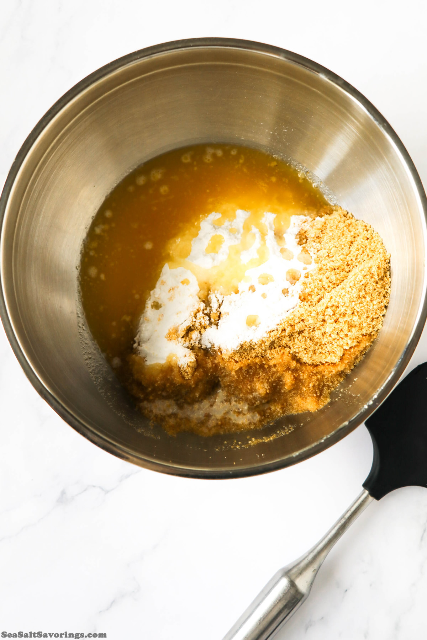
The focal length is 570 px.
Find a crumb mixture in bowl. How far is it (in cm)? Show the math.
Position in the image: (229, 288)
Opposite edges: (83, 250), (380, 327)
Span in the image = sqrt((380 - 83)^2 + (327 - 250)^2) = 307 px
Actual span: about 17.0 cm
Depth = focal length * actual span / span in the image = 570 * 17.0 / 307 = 31.6 cm
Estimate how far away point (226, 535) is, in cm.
31.2
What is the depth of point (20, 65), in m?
0.321
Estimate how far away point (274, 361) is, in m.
0.304
